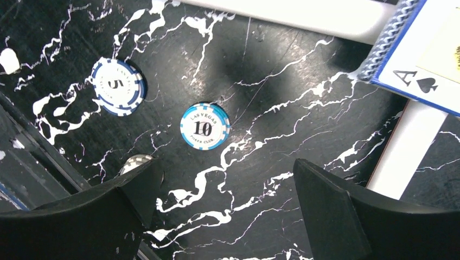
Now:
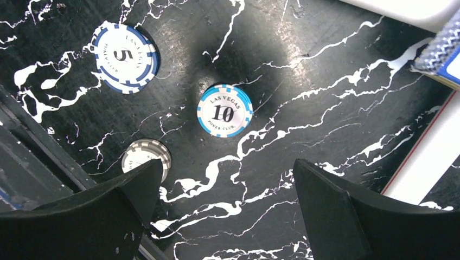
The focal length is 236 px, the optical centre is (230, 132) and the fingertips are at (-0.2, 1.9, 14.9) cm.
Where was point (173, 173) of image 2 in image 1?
[166, 184]
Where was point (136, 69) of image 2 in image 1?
[127, 95]
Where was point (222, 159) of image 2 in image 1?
[208, 170]
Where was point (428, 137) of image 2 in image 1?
[393, 141]
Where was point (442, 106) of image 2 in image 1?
[402, 111]
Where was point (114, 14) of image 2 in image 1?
[108, 51]
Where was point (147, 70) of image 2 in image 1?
[136, 95]
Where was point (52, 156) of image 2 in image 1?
[65, 174]
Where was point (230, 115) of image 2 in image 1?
[209, 130]
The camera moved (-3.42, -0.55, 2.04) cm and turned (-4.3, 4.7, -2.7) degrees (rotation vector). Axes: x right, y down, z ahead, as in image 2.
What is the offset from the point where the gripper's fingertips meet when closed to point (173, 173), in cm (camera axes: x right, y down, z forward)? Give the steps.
Match in image 1: (166, 184)
Lens distortion: small
Without the rotation = (166, 184) rotated by (4.3, -4.7, 2.7) degrees = (144, 163)
Parallax in x = 144 - 173 = -29 px
Pixels from centre = 144 - 230 = -86 px
Depth = (focal length * move right - pixels from centre * move ahead) / parallax = (236 * (-3.42) - (-86) * 2.04) / (-29) = (-807.12 - (-175.44)) / (-29) = -631.68 / (-29) = 21.8 cm
Right of the camera = (x - centre x) * depth / focal length = (173 - 230) * 21.8 / 236 = -5.3 cm
Down from the camera = (y - centre y) * depth / focal length = (173 - 132) * 21.8 / 236 = 3.8 cm
Offset = (right, down, depth) - fingertips = (-5.3, 3.8, 21.8) - (-0.2, 1.9, 14.9) = (-5.1, 1.9, 6.9) cm
Would the fingertips close on that exact spot? no
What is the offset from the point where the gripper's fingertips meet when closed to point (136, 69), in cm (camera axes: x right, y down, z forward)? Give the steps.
Match in image 1: (127, 95)
Lens distortion: small
Without the rotation = (127, 95) rotated by (4.3, -4.7, 2.7) degrees = (104, 69)
Parallax in x = 104 - 136 = -32 px
Pixels from centre = 104 - 230 = -126 px
Depth = (focal length * move right - pixels from centre * move ahead) / parallax = (236 * (-3.42) - (-126) * 2.04) / (-32) = (-807.12 - (-257.04)) / (-32) = -550.08 / (-32) = 17.2 cm
Right of the camera = (x - centre x) * depth / focal length = (136 - 230) * 17.2 / 236 = -6.9 cm
Down from the camera = (y - centre y) * depth / focal length = (69 - 132) * 17.2 / 236 = -4.6 cm
Offset = (right, down, depth) - fingertips = (-6.9, -4.6, 17.2) - (-0.2, 1.9, 14.9) = (-6.7, -6.5, 2.3) cm
Would the fingertips close on that exact spot? no
